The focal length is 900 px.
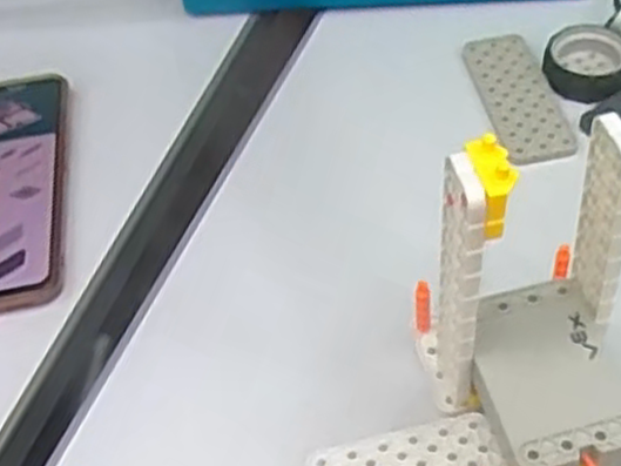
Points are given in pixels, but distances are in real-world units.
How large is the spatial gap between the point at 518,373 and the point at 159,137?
25.4cm

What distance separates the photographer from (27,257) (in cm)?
43.7

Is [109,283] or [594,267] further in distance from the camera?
[109,283]

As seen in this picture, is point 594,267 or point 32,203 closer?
point 594,267

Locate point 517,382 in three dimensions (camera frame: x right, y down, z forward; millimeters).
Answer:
(76, 55, 330)

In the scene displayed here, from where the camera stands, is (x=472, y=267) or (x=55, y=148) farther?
(x=55, y=148)

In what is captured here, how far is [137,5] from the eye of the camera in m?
0.593

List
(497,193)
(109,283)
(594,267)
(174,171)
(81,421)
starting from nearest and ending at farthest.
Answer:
(497,193)
(594,267)
(81,421)
(109,283)
(174,171)

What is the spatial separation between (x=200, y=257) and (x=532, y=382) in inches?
7.33

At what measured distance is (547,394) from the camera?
1.066 ft

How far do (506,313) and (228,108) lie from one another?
0.845 feet

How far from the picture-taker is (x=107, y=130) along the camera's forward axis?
1.679 ft

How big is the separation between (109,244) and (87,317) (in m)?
0.038

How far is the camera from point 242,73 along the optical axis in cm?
56.5

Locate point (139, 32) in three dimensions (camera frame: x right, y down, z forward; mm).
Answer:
(-107, -125, 572)

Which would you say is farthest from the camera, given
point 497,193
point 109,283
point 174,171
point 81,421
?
point 174,171

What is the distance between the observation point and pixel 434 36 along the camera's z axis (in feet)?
1.802

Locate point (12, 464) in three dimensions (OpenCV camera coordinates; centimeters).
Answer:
(-12.5, 9.8, 39.2)

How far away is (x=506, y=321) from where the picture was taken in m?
0.348

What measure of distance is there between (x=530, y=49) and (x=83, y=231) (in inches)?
10.51

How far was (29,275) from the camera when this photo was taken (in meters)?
0.431

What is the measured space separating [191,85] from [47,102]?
8.0 centimetres

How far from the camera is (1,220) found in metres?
0.457
